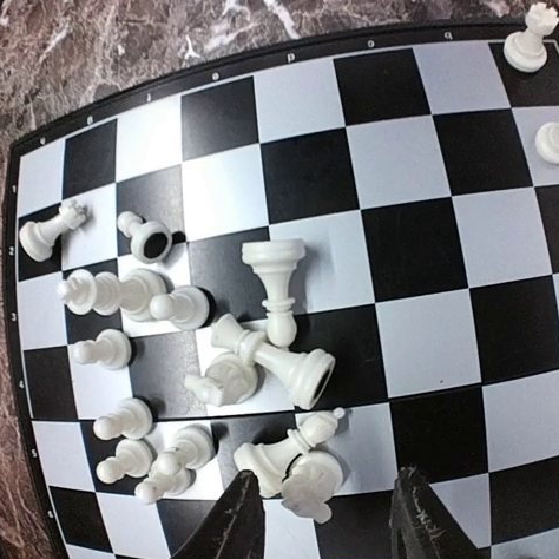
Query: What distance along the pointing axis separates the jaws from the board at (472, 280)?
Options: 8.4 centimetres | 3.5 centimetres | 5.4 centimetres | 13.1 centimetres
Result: 5.4 centimetres
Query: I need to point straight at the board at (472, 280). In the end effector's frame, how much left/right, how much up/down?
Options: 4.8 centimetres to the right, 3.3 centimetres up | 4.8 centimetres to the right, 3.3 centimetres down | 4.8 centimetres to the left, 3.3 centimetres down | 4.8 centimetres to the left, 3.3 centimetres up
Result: 4.8 centimetres to the right, 3.3 centimetres up
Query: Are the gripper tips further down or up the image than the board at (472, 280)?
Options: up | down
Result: down
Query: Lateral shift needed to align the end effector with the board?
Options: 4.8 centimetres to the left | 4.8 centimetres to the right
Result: 4.8 centimetres to the right
